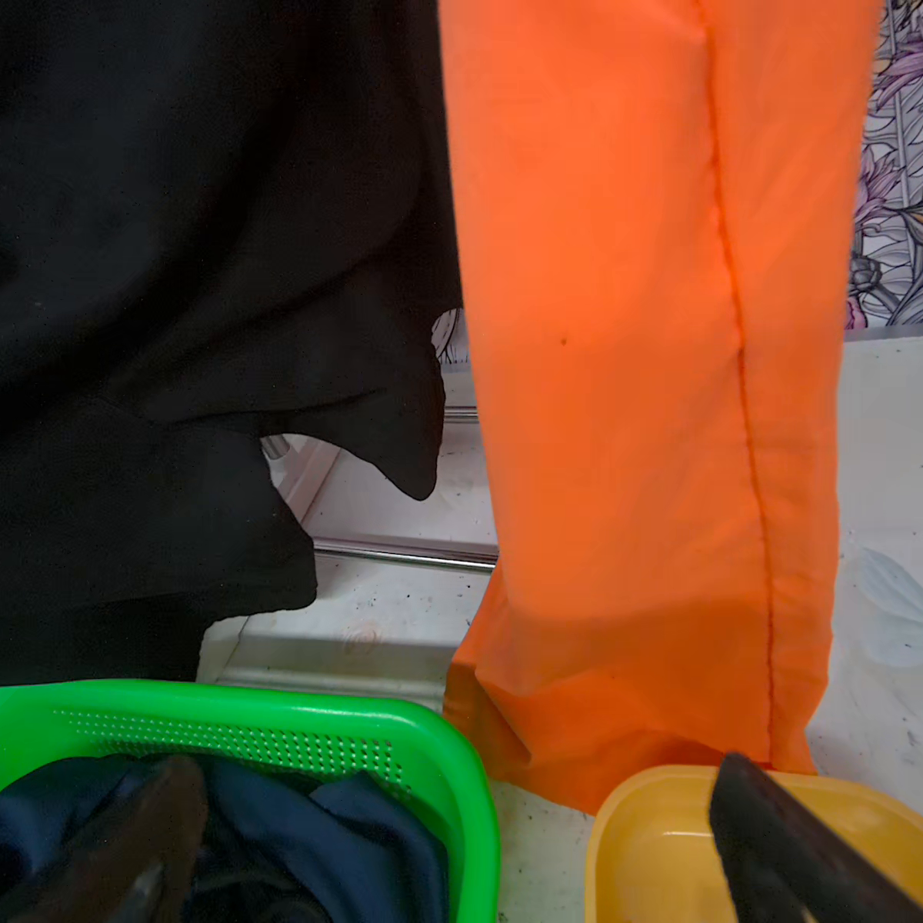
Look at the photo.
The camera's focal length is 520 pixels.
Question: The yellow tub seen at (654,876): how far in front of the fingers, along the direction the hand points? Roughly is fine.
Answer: ~0.10m

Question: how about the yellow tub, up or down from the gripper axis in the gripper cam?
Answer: Down

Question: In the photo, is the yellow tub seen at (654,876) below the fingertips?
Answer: Yes

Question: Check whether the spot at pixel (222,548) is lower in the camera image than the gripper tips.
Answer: No

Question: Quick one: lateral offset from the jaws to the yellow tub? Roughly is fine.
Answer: Right 0.11m

